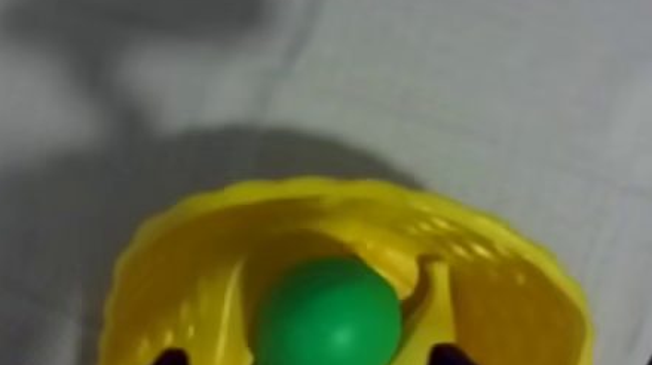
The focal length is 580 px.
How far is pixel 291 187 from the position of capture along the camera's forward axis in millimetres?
208

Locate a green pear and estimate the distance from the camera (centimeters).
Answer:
[324,327], 25.0 centimeters

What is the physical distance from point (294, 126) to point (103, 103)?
0.11 meters

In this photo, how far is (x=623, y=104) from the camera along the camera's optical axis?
33.3cm

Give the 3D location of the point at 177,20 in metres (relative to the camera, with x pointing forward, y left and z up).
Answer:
(0.319, 0.086, 0.095)

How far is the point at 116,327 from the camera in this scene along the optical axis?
20.4 cm

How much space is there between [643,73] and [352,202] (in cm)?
24.3

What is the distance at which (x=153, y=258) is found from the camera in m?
0.21

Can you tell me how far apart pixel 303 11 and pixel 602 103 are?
0.637 ft

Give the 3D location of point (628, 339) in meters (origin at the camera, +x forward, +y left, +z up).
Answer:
(0.323, -0.196, -0.100)

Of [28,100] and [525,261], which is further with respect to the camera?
[28,100]

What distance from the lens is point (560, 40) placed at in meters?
0.33

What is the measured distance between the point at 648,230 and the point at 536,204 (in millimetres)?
86

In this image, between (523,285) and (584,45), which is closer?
(523,285)

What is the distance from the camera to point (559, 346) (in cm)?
21.6

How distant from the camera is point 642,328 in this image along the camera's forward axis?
0.32m

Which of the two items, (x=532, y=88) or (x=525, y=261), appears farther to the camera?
(x=532, y=88)

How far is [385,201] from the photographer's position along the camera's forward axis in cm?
21.5

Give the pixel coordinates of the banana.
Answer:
(426, 343)
